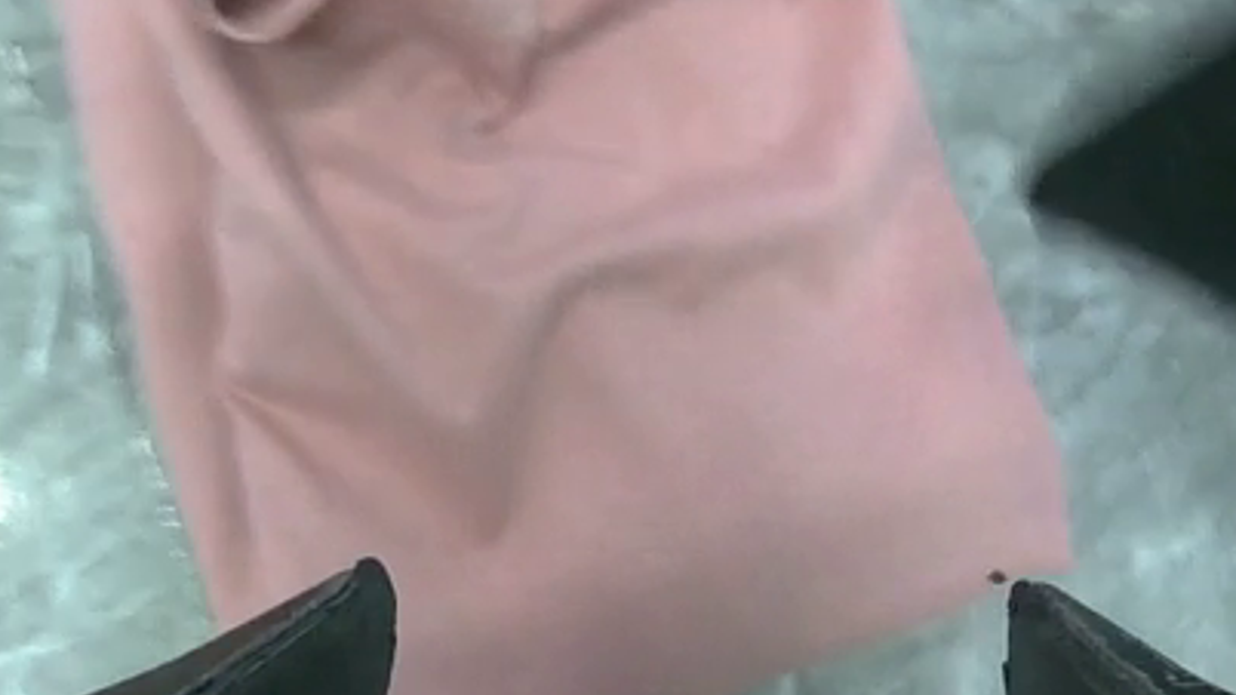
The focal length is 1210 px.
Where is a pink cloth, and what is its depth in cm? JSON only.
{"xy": [551, 269], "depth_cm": 24.8}
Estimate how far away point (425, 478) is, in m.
0.25
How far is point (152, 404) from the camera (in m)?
0.23
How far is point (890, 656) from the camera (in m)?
0.29
